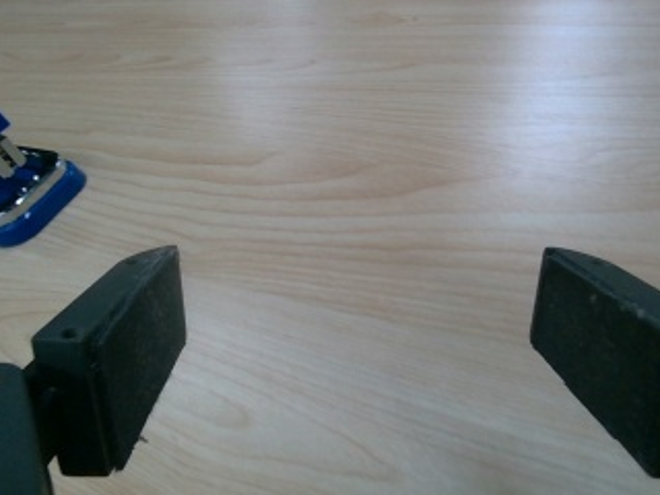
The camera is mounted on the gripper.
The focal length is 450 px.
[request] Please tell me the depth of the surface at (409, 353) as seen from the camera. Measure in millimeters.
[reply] 152 millimeters
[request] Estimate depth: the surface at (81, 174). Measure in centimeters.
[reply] 24.3 centimeters
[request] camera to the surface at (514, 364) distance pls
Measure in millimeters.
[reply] 145 millimeters
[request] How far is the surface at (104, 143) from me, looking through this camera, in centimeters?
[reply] 27.0 centimeters
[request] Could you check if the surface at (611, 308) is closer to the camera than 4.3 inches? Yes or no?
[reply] yes
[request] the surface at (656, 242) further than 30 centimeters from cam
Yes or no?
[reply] no
